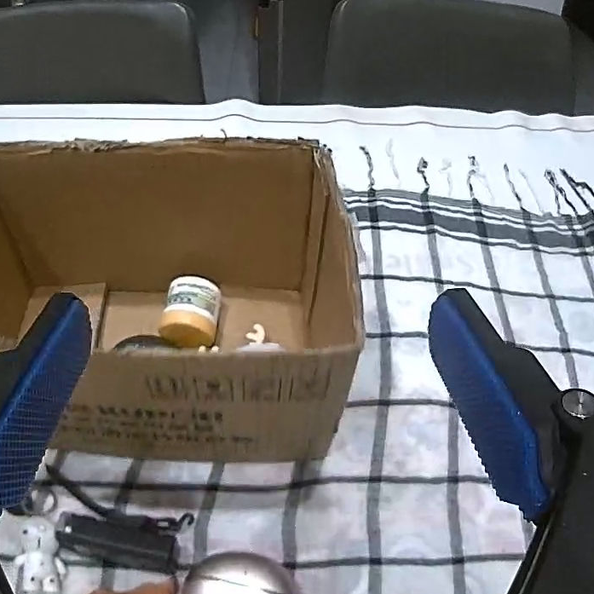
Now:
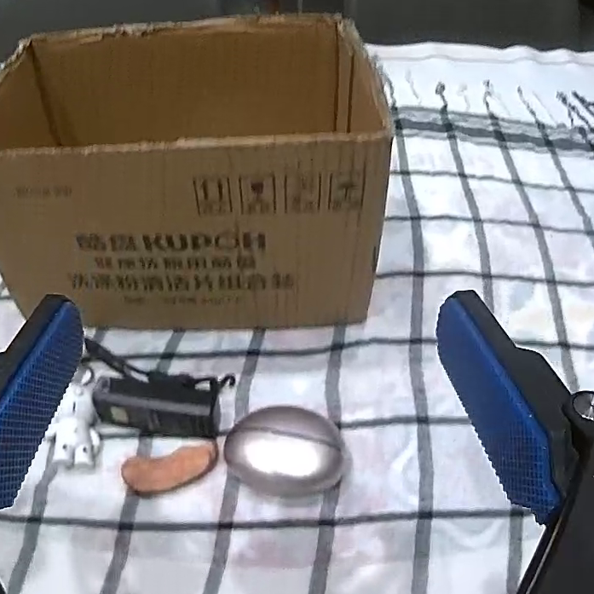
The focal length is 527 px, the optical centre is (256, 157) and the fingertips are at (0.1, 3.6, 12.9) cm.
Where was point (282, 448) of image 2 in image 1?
out of view
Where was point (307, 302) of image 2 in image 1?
[267, 451]
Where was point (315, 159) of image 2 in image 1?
[276, 369]
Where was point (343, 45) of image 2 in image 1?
[318, 180]
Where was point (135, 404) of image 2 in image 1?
[96, 542]
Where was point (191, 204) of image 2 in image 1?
[144, 391]
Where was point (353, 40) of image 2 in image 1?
[328, 172]
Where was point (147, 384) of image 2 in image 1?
[106, 525]
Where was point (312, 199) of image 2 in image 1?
[272, 393]
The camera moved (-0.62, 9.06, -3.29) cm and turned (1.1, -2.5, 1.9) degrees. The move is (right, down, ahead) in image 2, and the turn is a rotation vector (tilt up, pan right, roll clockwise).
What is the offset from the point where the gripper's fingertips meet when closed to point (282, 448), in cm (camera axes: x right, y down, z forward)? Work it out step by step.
Same point in image 1: out of view, so can't triangulate
Estimated depth ≈ 23.3 cm
Right of the camera ≈ 1.3 cm
Down from the camera ≈ 14.4 cm
Offset = (right, down, depth) − fingertips = (1.3, 14.4, 23.3) − (0.1, 3.6, 12.9) = (1.2, 10.8, 10.4) cm
Would the fingertips close on that exact spot? no
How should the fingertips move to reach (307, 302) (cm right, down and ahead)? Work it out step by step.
Same point in image 1: (267, 451)
Lens distortion: too large to triangulate
Estimated depth ≈ 30.4 cm
Right of the camera ≈ 3.0 cm
Down from the camera ≈ 8.6 cm
Offset = (right, down, depth) − fingertips = (3.0, 8.6, 30.4) − (0.1, 3.6, 12.9) = (2.9, 5.0, 17.5) cm
Would the fingertips close on that exact spot? no
